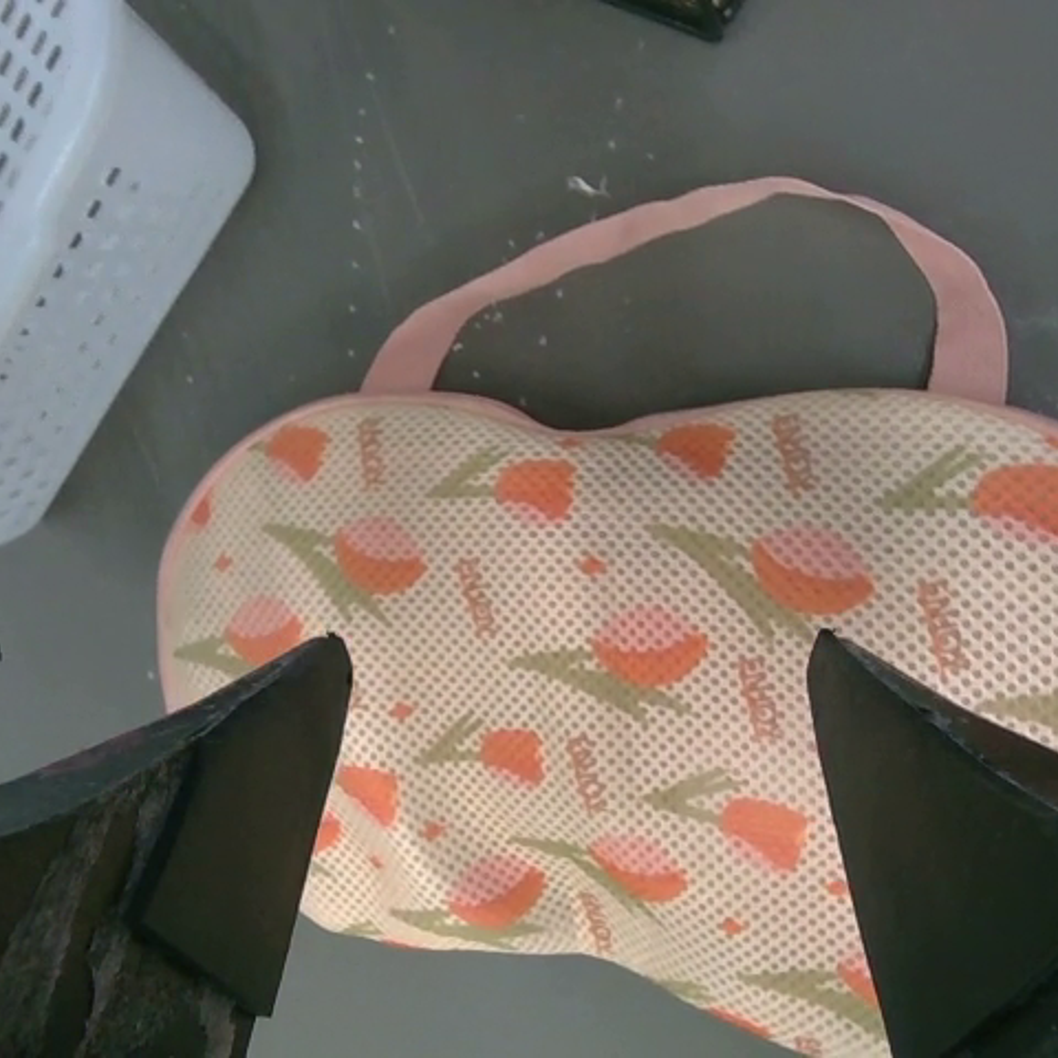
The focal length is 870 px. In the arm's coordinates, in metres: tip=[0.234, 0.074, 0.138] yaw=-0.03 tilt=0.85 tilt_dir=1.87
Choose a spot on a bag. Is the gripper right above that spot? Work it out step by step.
Bag: pixel (666, 662)
Spot straight below the gripper: (685, 593)
Error right in the image ≈ -0.004 m
Error up in the image ≈ -0.018 m
Image right, in the arm's axes = (cos(yaw), sin(yaw)) = (cos(-0.03), sin(-0.03)) = (1.000, -0.030)
Image up, in the arm's axes = (-sin(yaw), cos(yaw)) = (0.030, 1.000)
Move = error right * image right + error up * image up = -0.004 * (1.000, -0.030) + (-0.018) * (0.030, 1.000) = (-0.005, -0.018) m
Goal = tip + move = (0.234, 0.074) + (-0.005, -0.018) = (0.229, 0.056) m
Length of the move = sqrt((-0.005)^2 + (-0.018)^2) = 0.019 m
Lined up (within 0.02 m)? 0.019 < 0.02, so yes
